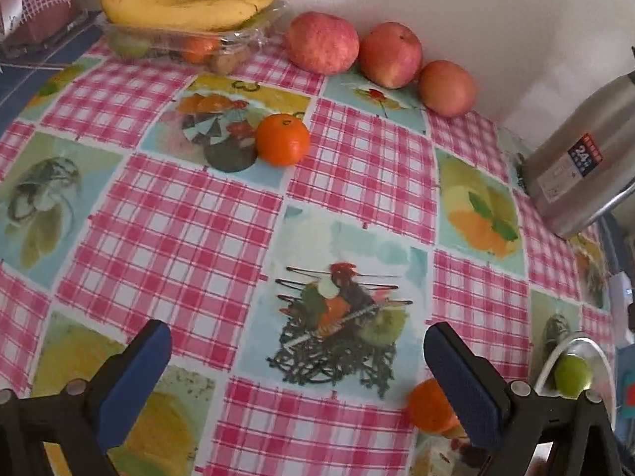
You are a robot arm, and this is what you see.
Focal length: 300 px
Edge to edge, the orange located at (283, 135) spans 37 millimetres.
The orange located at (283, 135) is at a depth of 196 millimetres.
